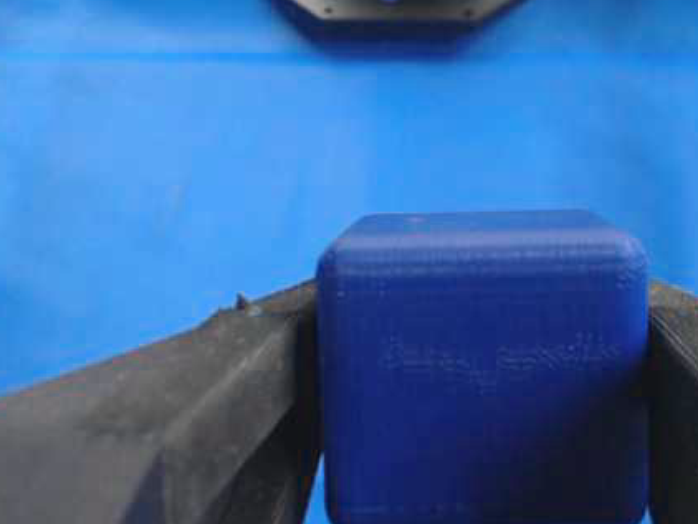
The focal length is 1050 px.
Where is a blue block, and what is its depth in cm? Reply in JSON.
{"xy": [485, 334], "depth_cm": 13.4}
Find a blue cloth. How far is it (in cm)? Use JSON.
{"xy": [164, 149], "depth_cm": 54.0}
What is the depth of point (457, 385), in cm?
13.5
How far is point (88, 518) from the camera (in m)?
0.09
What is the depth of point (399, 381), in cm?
13.5
